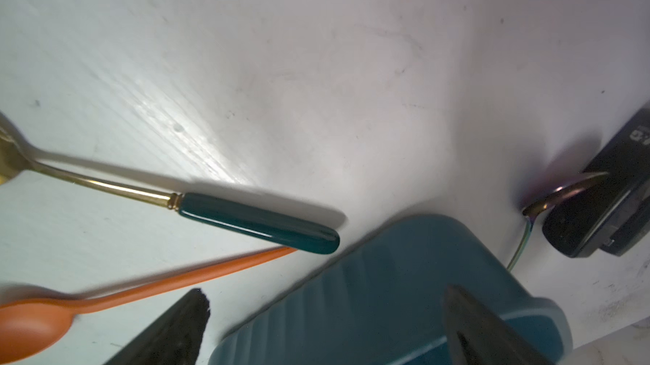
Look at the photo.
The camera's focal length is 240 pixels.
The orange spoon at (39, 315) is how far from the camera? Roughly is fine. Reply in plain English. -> The distance from the camera to the orange spoon at (39, 315) comes out to 14 centimetres.
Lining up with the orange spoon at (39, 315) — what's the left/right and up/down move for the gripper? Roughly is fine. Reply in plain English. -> To point right at the orange spoon at (39, 315), I need to shift 16 centimetres left and 5 centimetres down.
